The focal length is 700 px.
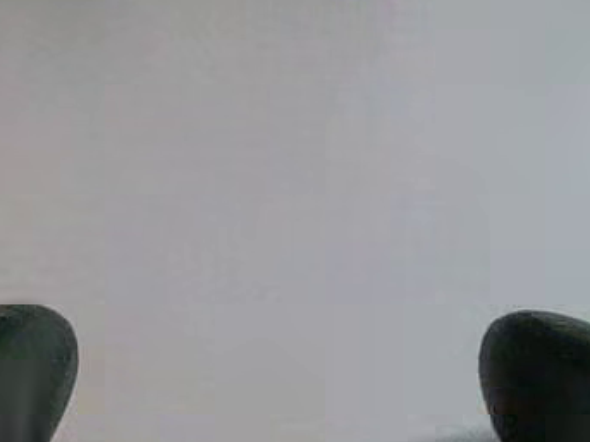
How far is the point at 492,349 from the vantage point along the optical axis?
0.10 m

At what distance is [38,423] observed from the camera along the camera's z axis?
92 mm

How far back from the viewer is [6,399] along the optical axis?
78 mm

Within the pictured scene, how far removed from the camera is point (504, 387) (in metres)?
0.10
